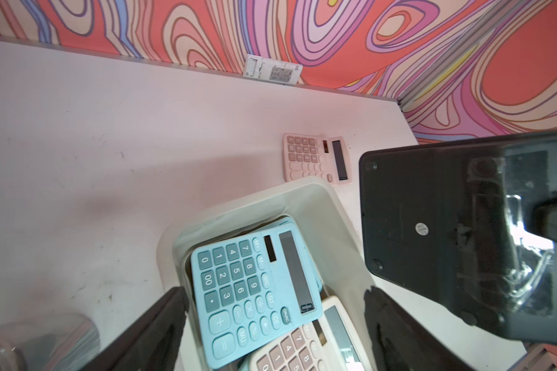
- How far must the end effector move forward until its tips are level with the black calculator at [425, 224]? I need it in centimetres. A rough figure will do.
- around 6 cm
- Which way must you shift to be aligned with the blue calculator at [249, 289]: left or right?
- left
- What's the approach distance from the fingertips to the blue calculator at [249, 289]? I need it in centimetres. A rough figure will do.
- around 10 cm
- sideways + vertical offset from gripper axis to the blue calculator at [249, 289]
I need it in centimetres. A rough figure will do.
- 3 cm left, then 12 cm down
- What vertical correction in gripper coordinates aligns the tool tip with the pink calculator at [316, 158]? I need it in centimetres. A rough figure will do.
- 8 cm down
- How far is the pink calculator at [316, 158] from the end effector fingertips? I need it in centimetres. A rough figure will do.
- around 39 cm
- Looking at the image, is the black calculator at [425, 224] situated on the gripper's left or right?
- right
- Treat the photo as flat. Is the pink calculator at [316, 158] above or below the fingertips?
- above
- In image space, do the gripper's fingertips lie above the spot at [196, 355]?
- yes
